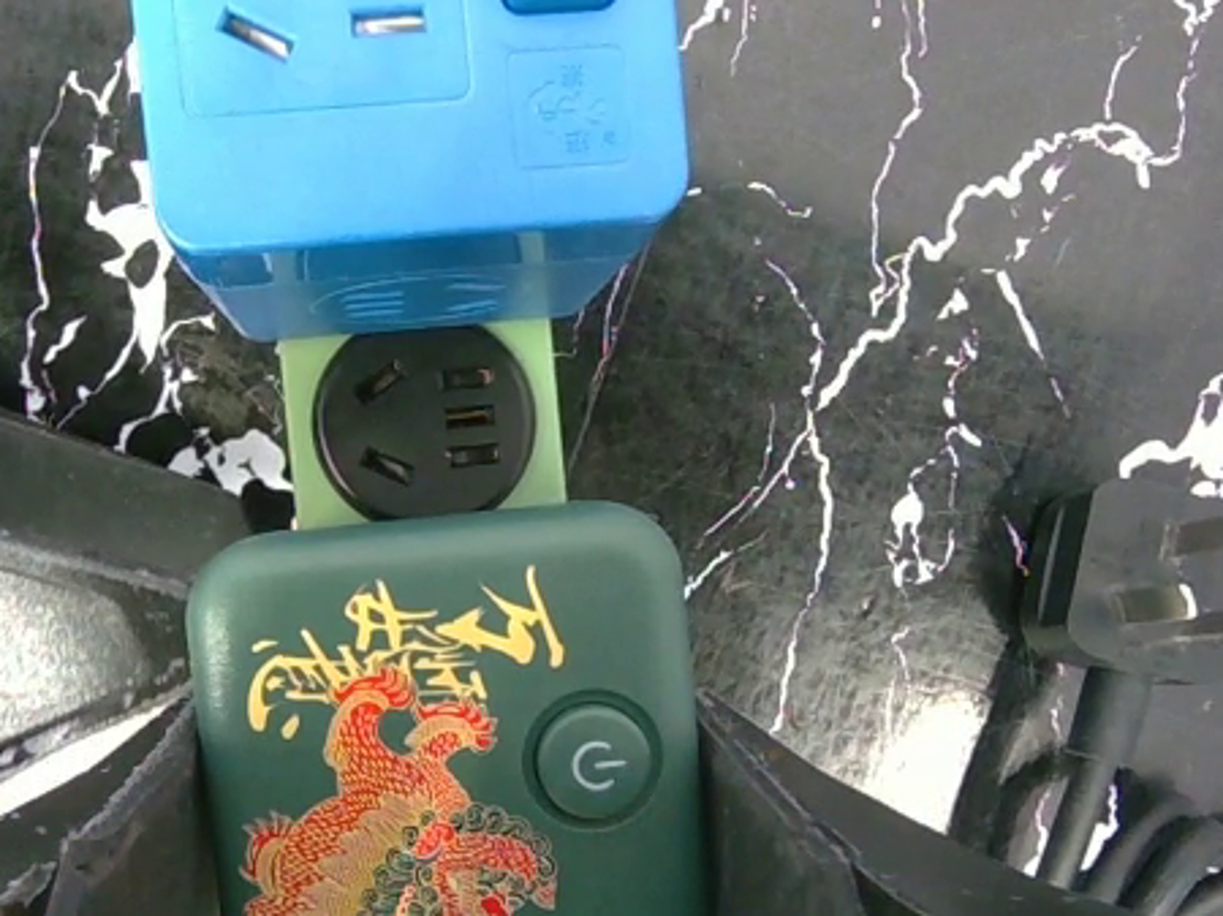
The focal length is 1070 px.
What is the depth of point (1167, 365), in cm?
21.0
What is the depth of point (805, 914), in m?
0.093
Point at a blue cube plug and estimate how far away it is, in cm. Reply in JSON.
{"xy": [414, 115], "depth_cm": 11.0}
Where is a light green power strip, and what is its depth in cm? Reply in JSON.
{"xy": [305, 360], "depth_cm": 17.1}
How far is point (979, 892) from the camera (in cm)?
7.8
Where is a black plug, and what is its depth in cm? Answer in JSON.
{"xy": [1140, 591], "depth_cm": 20.0}
